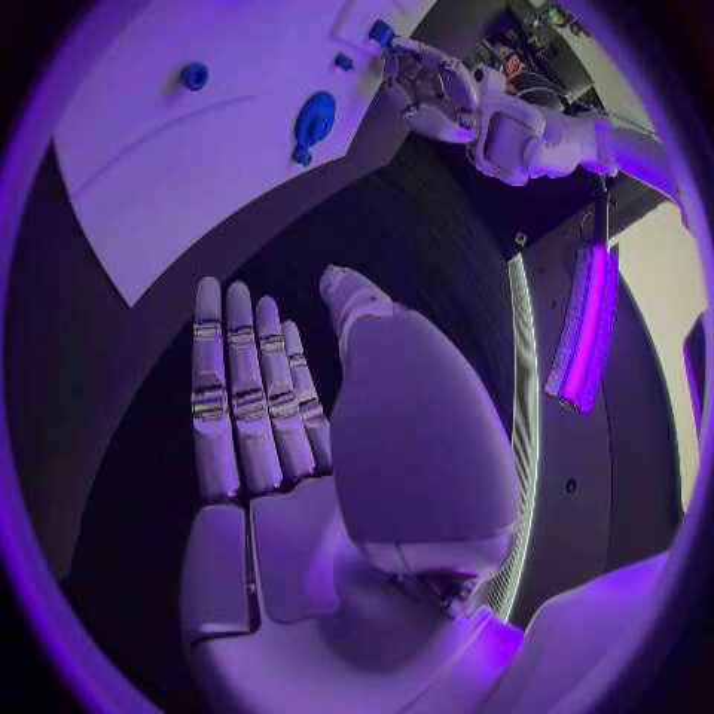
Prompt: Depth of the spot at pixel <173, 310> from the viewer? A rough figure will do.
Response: 20 centimetres

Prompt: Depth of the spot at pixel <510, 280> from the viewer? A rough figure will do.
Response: 184 centimetres

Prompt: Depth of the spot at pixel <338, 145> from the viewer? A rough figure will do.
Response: 27 centimetres

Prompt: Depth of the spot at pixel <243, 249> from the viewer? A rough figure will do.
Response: 28 centimetres

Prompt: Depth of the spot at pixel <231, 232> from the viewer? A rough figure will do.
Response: 22 centimetres

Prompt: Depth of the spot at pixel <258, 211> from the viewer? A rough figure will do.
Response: 24 centimetres

